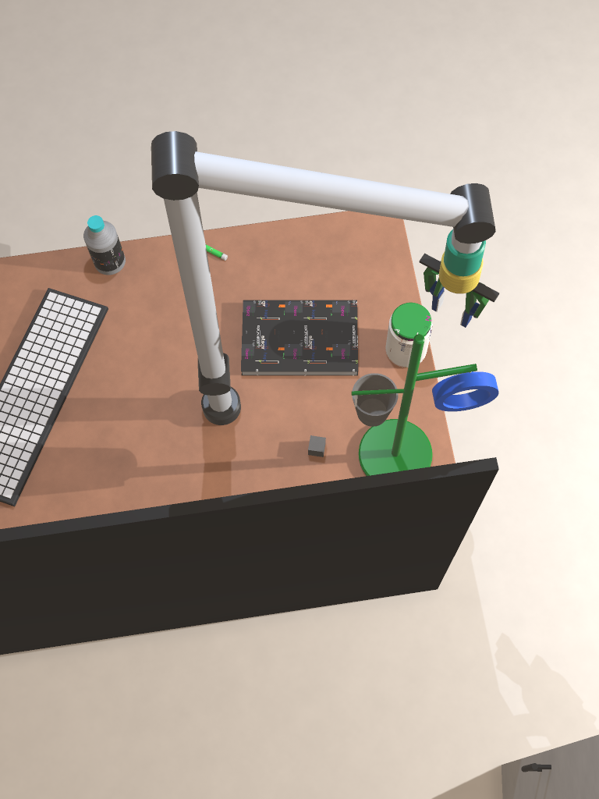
1. The keyboard at pixel (41, 382) or point (310, 630), farther from camera?
point (310, 630)
2. point (454, 289) vs the block at pixel (317, 445), which is further away
the block at pixel (317, 445)
3. The keyboard at pixel (41, 382) to the block at pixel (317, 445), how far? A rough figure will do.
around 55 centimetres
4. is the jar at pixel (405, 332) closer than 260 centimetres to the camera
yep
5. distance from the jar at pixel (405, 332) to point (511, 240)? A rough figure will do.
around 105 centimetres
6. Quick one: point (511, 240) or point (37, 411), which is farther out from the camera?
point (511, 240)
7. Of point (278, 342) and point (461, 190), which is a longer way from the camera?
point (278, 342)
